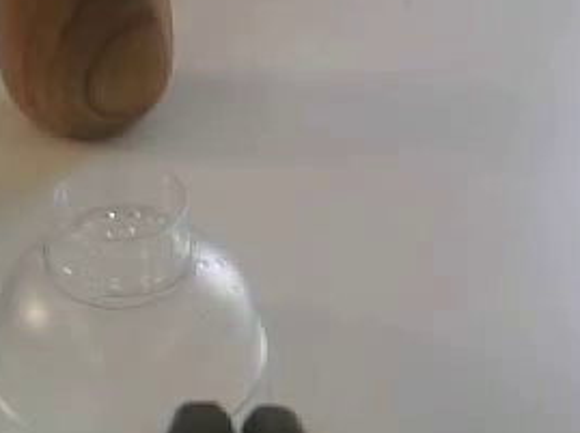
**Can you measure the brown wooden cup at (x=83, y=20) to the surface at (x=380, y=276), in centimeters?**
14.9 centimeters.

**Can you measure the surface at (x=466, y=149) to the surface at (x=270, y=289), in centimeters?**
12.8 centimeters.

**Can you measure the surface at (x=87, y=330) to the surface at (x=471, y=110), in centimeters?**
24.1 centimeters.

